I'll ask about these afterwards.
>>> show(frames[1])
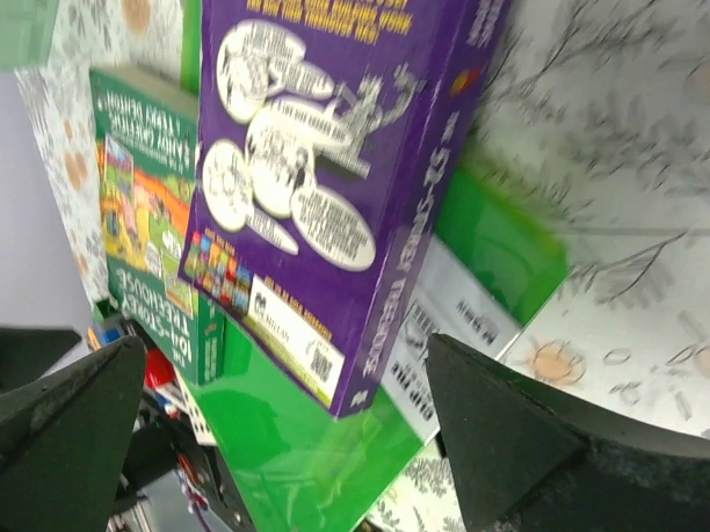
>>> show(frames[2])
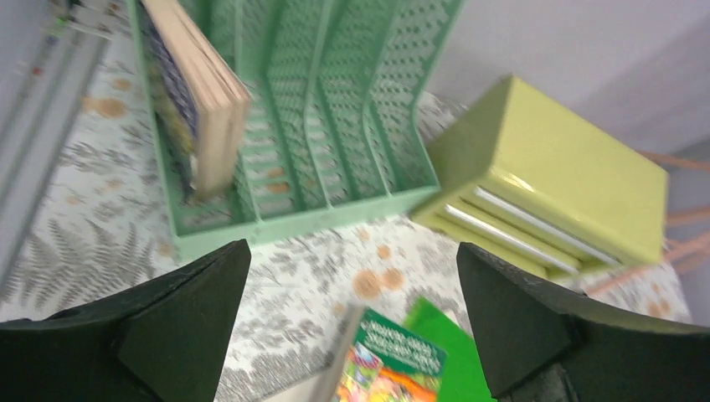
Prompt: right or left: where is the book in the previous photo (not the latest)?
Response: left

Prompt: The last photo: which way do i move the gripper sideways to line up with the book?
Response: left

